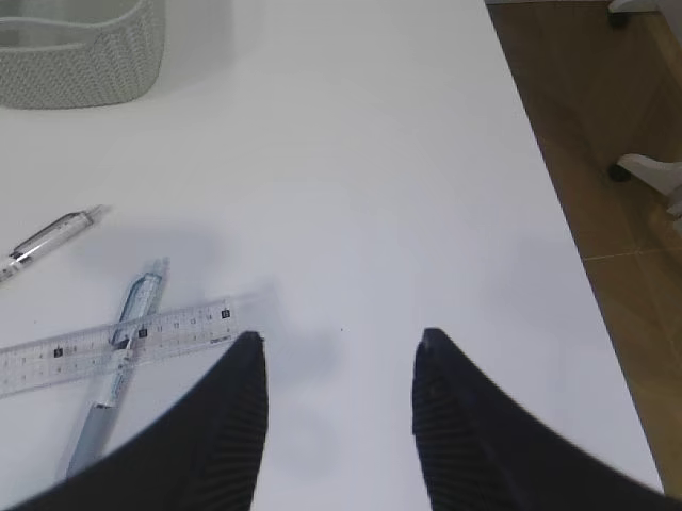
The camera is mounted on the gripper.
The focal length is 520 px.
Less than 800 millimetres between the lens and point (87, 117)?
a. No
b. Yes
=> b
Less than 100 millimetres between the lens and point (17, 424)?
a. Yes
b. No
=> b
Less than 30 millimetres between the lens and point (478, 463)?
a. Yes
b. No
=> b
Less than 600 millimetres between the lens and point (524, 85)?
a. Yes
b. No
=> b
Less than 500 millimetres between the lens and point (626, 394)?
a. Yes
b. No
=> a
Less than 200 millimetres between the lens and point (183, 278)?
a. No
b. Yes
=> a
